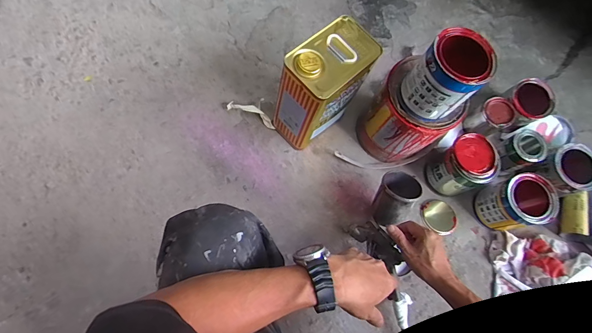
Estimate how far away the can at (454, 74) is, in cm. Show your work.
Edges: (483, 36), (412, 115)
Physical size ≈ 18.3 cm
Size in the image = √((483 - 412)² + (115 - 36)²) = 106 px
Focal length ≈ 340 px
Depth = focal length · physical size / size in the image = 340 · 18.3 / 106 = 58.7 cm
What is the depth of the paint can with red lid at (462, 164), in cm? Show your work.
Edges: (433, 191), (491, 142)
Physical size ≈ 17.4 cm
Size in the image = √((491 - 433)² + (191 - 142)²) = 76 px
Depth = focal length · physical size / size in the image = 340 · 17.4 / 76 = 77.8 cm
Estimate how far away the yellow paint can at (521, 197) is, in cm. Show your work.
Edges: (473, 207), (558, 195)
Physical size ≈ 19.3 cm
Size in the image = √((558 - 473)² + (207 - 195)²) = 86 px
Depth = focal length · physical size / size in the image = 340 · 19.3 / 86 = 76.3 cm
